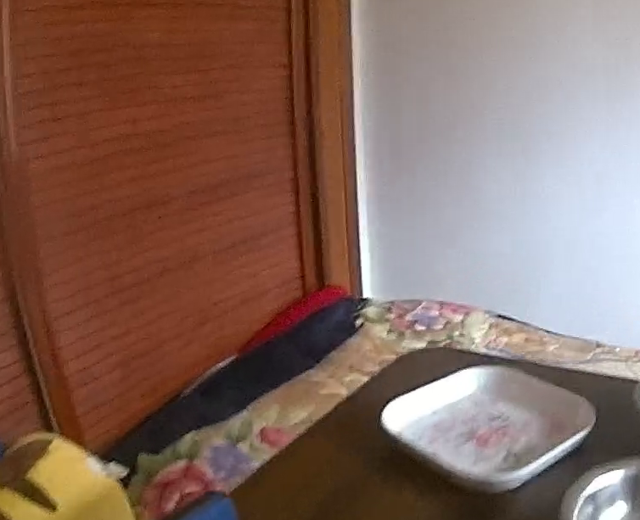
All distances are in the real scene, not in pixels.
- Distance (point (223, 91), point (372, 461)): 33 inches.
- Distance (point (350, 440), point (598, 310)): 65 inches.
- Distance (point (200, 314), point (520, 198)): 49 inches.
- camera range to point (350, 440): 19 inches.
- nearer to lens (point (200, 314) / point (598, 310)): Point (200, 314).
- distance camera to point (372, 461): 18 inches.
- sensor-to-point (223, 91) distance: 44 inches.
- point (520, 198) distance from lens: 77 inches.
